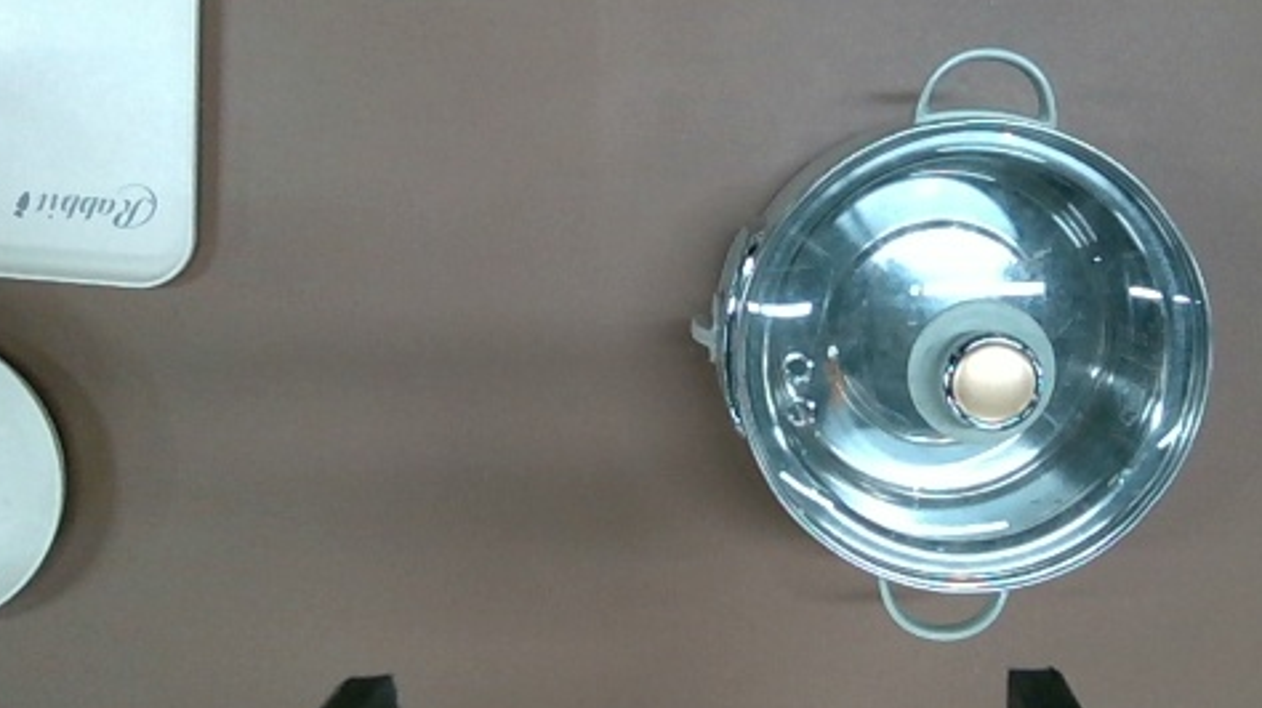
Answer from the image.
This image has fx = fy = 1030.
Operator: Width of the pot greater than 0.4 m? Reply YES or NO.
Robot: NO.
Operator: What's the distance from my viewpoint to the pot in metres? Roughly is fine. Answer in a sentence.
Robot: The pot appears at a camera distance of 0.47 m.
